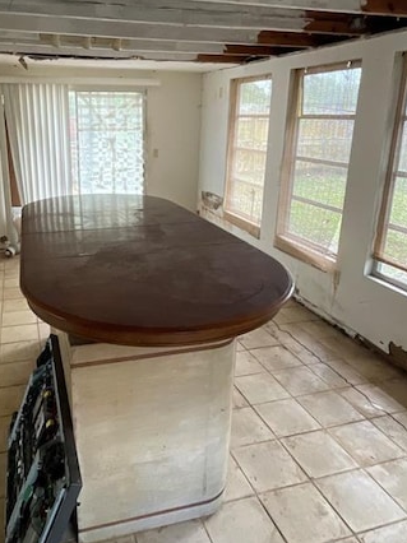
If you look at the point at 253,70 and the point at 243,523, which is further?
the point at 253,70

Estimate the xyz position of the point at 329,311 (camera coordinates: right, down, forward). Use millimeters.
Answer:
(969, 299, 3560)

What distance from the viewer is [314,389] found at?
2.74 meters

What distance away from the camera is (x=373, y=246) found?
3061 millimetres

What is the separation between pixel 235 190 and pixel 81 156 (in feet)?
6.11

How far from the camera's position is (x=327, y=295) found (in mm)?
3561

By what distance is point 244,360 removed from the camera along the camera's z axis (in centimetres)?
299

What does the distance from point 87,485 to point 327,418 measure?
4.71ft

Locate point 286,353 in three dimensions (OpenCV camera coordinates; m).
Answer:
(0.55, 0.56, 3.11)

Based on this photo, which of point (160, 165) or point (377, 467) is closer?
point (377, 467)

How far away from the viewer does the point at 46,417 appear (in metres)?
1.61

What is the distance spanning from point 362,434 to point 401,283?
1.04 m

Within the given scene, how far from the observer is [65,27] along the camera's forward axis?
2.43m

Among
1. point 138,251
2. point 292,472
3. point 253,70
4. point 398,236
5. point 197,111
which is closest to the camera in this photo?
point 138,251

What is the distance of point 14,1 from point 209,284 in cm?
186

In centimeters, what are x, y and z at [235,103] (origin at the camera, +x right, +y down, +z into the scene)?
(32, -188, 462)

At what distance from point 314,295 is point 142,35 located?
2434mm

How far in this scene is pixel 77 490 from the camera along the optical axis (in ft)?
4.29

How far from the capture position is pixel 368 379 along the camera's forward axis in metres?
2.90

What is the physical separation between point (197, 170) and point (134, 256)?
13.8 ft

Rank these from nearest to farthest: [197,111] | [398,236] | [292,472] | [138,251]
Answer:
[138,251] → [292,472] → [398,236] → [197,111]

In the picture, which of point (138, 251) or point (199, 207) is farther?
point (199, 207)

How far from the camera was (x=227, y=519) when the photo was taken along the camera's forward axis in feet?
5.98
